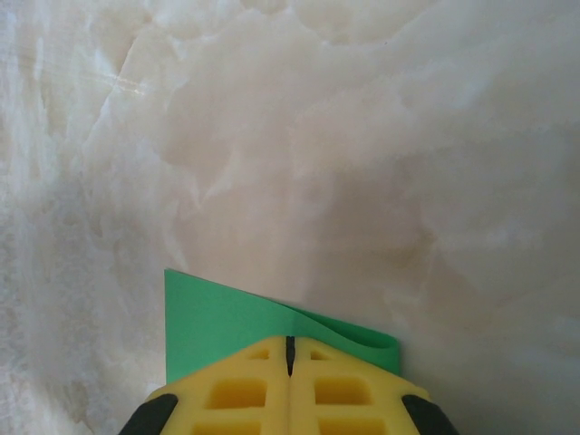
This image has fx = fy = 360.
The photo places the paper seen at (217,317) at a depth of 4.6 inches.
Between the surface at (481,333) and the surface at (163,362), the one lying at greater depth is the surface at (163,362).
From the viewpoint of this photo, the surface at (278,33) is 3.7 inches away.
